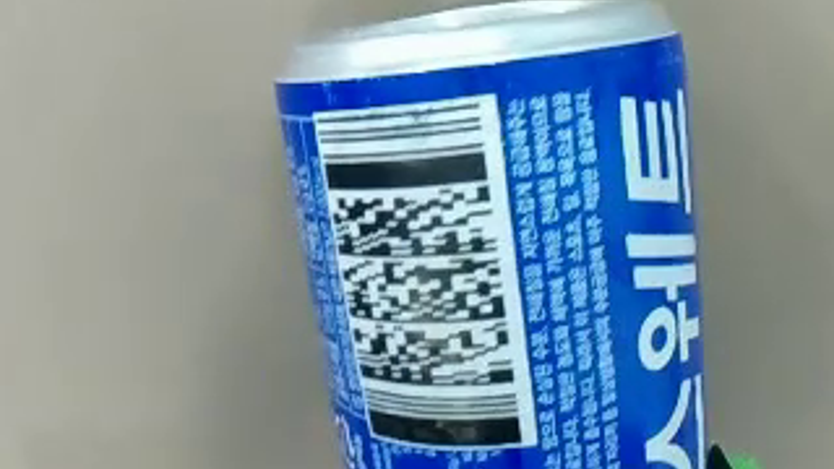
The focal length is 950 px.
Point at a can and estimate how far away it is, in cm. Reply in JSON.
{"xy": [517, 449], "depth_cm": 10.8}
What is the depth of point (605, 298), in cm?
10.6
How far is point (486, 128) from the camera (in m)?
0.10
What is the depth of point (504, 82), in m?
0.10
